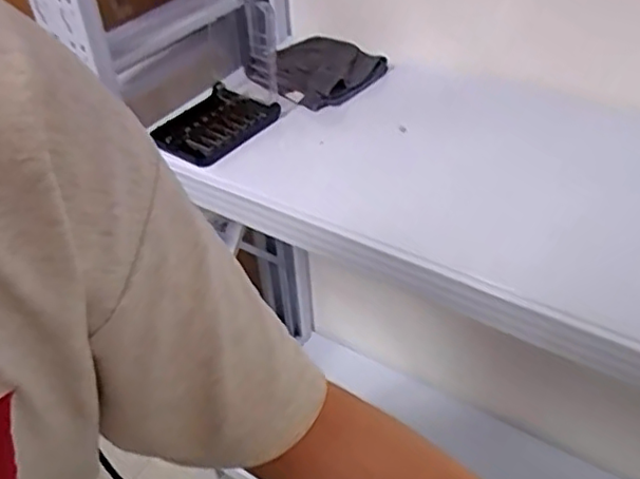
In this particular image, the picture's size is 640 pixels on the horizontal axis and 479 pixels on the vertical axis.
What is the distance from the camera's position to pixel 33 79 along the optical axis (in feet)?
0.816

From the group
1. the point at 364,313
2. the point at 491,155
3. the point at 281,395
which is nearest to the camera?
the point at 281,395

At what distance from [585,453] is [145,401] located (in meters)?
1.181

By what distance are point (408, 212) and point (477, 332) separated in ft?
1.102

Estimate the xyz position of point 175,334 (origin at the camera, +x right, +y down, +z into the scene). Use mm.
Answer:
(-74, 49, 331)

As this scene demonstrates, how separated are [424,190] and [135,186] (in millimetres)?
891

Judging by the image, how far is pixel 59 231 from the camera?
0.262 m

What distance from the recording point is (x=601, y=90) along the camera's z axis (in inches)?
31.65

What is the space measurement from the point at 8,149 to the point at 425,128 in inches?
35.40

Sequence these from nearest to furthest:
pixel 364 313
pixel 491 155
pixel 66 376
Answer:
pixel 66 376, pixel 491 155, pixel 364 313

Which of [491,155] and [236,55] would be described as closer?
[491,155]

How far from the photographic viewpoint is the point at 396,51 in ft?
3.427

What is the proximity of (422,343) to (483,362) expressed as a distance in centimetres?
13.6

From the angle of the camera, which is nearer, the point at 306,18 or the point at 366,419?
the point at 366,419

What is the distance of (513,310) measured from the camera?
647 mm

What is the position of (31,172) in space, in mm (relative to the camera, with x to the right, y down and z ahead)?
(-111, -26, 250)

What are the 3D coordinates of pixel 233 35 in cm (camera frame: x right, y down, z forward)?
(-15.4, -36.5, 115.7)

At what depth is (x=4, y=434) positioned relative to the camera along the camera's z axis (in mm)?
287

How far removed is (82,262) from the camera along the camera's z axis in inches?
10.77

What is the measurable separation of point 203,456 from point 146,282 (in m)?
0.150

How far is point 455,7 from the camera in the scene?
909 millimetres

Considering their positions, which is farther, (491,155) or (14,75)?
(491,155)

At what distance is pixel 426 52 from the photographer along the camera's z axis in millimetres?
1005
